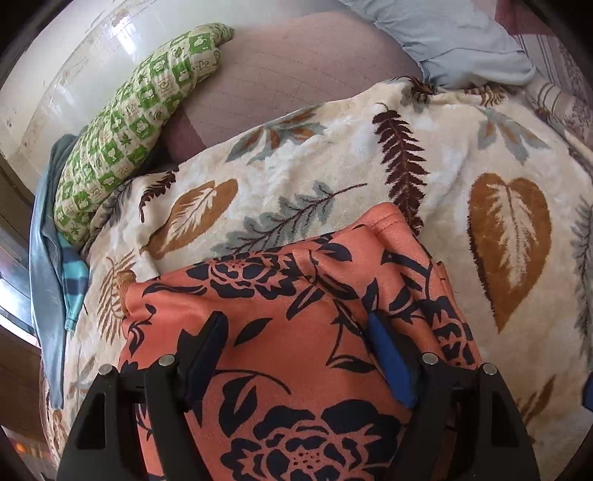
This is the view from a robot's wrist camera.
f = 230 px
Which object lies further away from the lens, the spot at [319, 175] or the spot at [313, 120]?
The spot at [313, 120]

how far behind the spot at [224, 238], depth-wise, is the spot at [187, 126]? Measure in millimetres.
121 mm

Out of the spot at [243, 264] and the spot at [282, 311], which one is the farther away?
The spot at [243, 264]

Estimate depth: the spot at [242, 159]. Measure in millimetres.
303 mm

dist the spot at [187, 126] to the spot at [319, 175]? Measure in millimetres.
306 mm

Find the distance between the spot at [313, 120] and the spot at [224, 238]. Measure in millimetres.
214 mm

